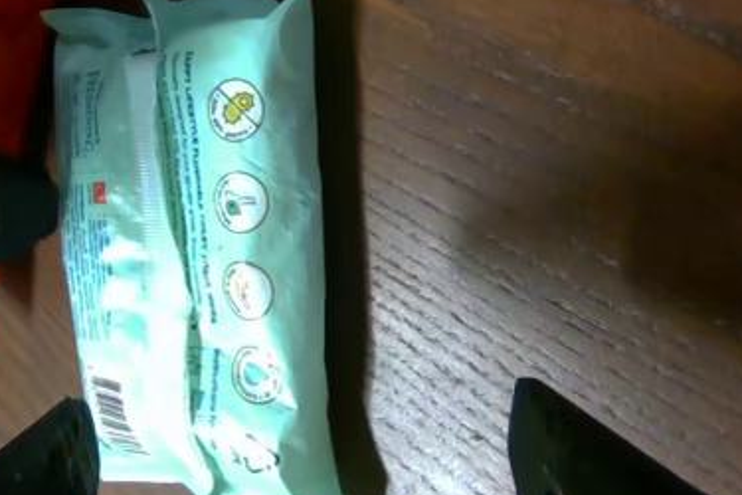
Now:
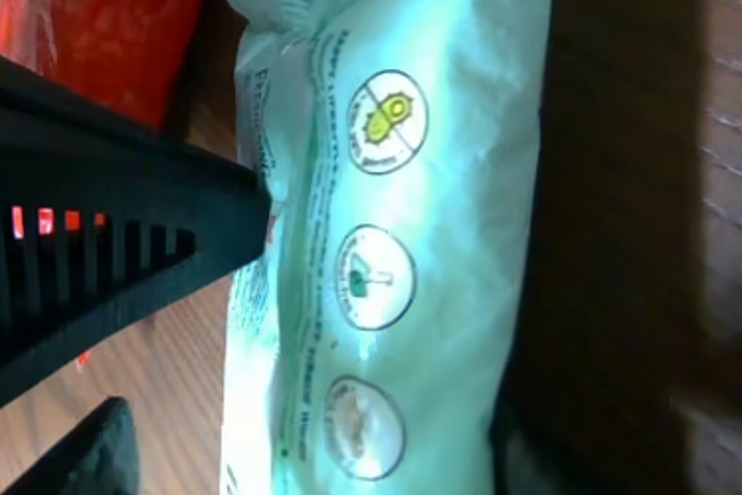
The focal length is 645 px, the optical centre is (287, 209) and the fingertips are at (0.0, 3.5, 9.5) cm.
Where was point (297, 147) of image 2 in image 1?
[141, 127]
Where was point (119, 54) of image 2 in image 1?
out of view
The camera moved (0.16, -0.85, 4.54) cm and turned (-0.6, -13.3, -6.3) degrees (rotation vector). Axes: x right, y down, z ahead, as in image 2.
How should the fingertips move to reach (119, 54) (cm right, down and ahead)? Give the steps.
Same point in image 1: out of view, so can't triangulate
Depth ≈ 15.2 cm
Right of the camera = (x - centre x) · depth / focal length = (119 - 287) · 15.2 / 645 = -4.0 cm
Down from the camera = (y - centre y) · depth / focal length = (54 - 209) · 15.2 / 645 = -3.7 cm
Offset = (right, down, depth) - fingertips = (-4.0, -3.7, 15.2) - (0.0, 3.5, 9.5) = (-4.0, -7.2, 5.7) cm
Between the fingers? no
